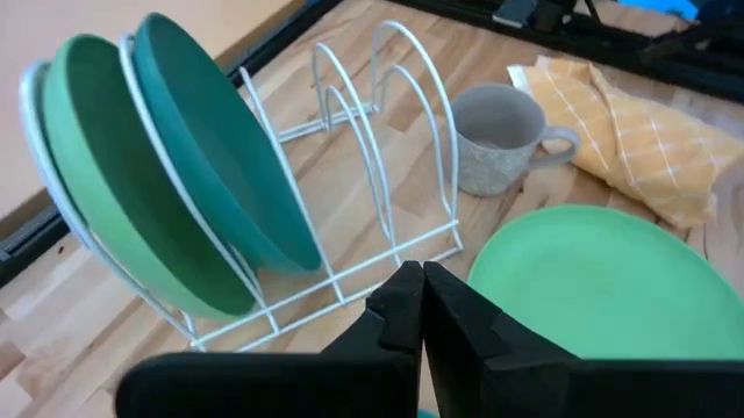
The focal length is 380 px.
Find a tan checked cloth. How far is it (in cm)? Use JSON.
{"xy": [659, 155], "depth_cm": 40.0}
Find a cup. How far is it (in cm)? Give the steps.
Pixel: (502, 128)
Opposite edges: (512, 87), (520, 176)
Size in the image = sqrt((520 - 512)**2 + (176 - 87)**2) = 89 px
Real size ~ 10.2 cm
Distance = focal length * real size / size in the image = 380 * 10.2 / 89 = 43.6 cm
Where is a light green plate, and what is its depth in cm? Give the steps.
Pixel: (141, 221)
Opposite edges: (57, 56), (198, 315)
Size in the image = sqrt((198 - 57)**2 + (315 - 56)**2) = 295 px
Real size ~ 18.4 cm
Distance = focal length * real size / size in the image = 380 * 18.4 / 295 = 23.7 cm
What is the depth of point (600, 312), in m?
0.37
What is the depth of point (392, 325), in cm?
6.7
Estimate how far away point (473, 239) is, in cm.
42.5
